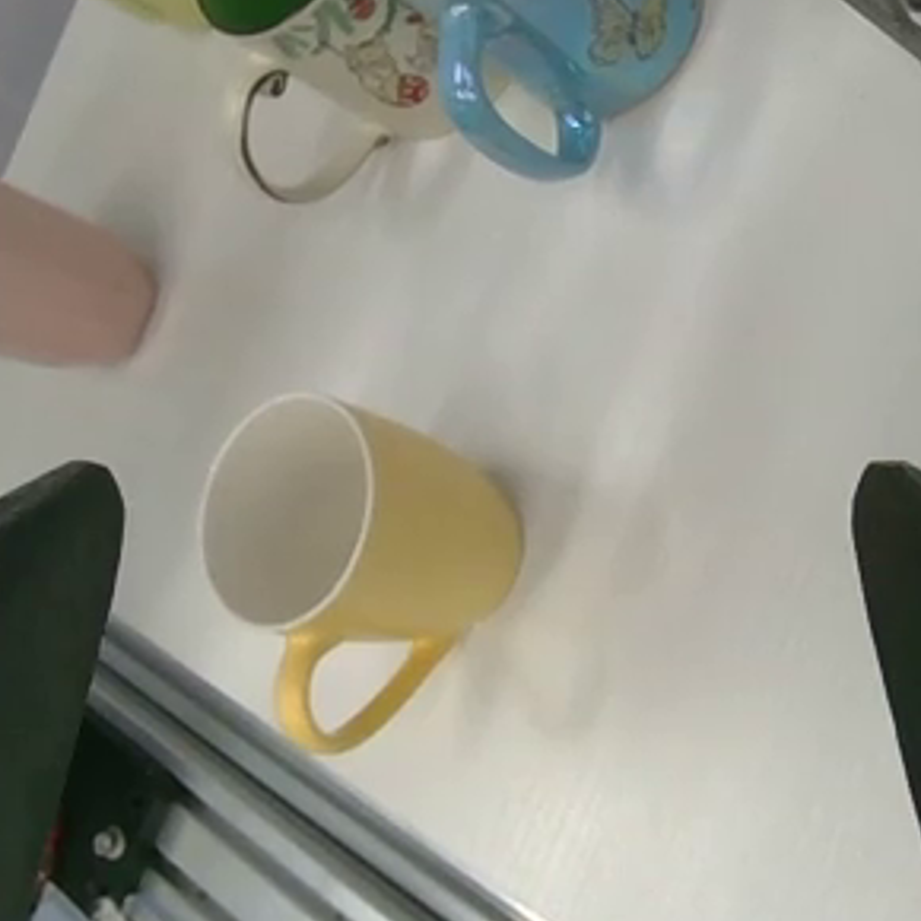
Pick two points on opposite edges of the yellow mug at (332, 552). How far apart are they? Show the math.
Actual size ≈ 10.9 cm
Edge pixels: (222, 449), (442, 656)
Size in pixels = √((442 - 222)² + (656 - 449)²) = 302 px
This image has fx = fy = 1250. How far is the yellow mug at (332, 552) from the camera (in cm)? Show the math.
Depth = focal length · actual size / size in pixels = 1250 · 10.9 / 302 = 45.1 cm
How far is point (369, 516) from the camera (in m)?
0.394
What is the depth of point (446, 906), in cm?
45.2
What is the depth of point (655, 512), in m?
0.449
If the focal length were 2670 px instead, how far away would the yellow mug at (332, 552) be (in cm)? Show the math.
Depth = focal length · actual size / size in pixels = 2670 · 10.9 / 302 = 96.4 cm
